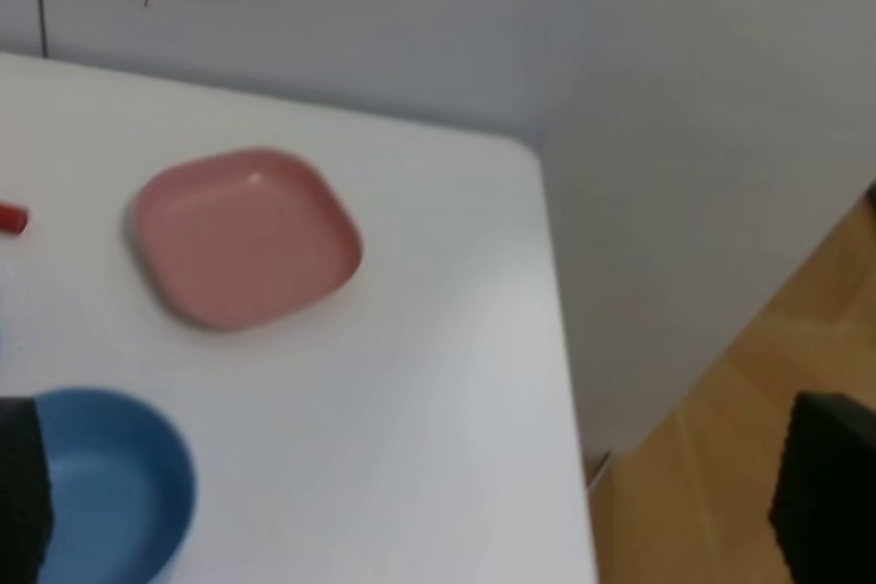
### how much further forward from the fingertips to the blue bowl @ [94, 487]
approximately 10.8 inches

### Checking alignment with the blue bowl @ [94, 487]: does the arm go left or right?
left

